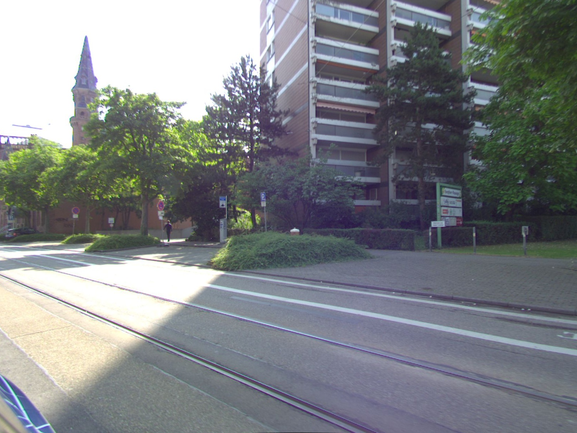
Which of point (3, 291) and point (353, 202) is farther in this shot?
point (353, 202)

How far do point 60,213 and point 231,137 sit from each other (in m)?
37.2

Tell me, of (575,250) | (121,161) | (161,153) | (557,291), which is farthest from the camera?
(161,153)

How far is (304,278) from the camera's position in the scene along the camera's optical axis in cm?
994

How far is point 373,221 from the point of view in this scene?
70.9 ft

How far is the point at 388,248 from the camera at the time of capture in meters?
12.5

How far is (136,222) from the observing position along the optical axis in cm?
5306

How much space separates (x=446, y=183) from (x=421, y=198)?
7.51ft

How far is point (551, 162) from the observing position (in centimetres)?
1659

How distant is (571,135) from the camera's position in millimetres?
15021

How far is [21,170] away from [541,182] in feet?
150

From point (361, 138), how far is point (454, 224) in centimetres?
827

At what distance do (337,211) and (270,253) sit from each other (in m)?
9.81

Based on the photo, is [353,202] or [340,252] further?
[353,202]

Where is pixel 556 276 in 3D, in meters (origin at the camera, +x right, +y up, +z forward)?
(6.56, -1.42, 8.61)

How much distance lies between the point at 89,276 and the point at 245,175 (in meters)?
15.1

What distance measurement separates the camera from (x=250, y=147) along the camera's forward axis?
24662 mm

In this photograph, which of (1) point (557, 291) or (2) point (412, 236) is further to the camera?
(2) point (412, 236)

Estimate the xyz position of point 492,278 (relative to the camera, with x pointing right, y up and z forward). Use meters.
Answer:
(5.01, -1.49, 8.72)

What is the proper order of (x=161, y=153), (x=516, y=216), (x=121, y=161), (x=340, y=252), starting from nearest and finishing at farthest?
1. (x=340, y=252)
2. (x=516, y=216)
3. (x=121, y=161)
4. (x=161, y=153)

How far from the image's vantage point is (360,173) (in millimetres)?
19490

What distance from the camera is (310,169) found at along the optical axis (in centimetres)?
1966

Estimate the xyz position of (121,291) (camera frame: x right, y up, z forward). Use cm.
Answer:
(-361, -158, 791)
